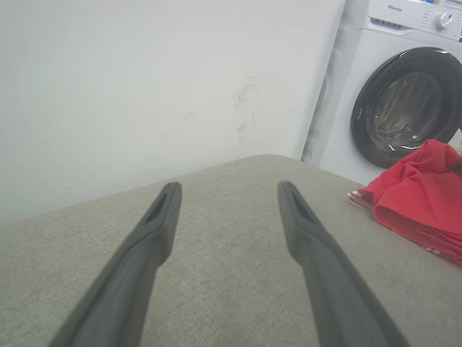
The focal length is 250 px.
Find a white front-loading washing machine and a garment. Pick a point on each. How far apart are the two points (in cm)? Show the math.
White front-loading washing machine: pixel (415, 51), depth ≈ 84.2 cm
Garment: pixel (426, 201), depth ≈ 33.7 cm
Offset across the image ≈ 58.8 cm
Depth offset = 84.2 - 33.7 = 50.5 cm
Total distance = √(offset across the image² + depth offset²) = √(58.8² + 50.5²) = 77.5 cm
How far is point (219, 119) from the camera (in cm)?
66.1
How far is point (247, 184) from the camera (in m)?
0.413
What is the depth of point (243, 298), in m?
0.200
